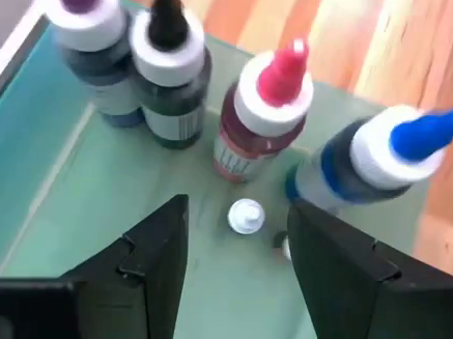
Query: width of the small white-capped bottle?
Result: The width across the small white-capped bottle works out to 0.019 meters.
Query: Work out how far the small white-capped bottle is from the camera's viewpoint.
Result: The small white-capped bottle lies at roughly 0.162 meters from the camera.
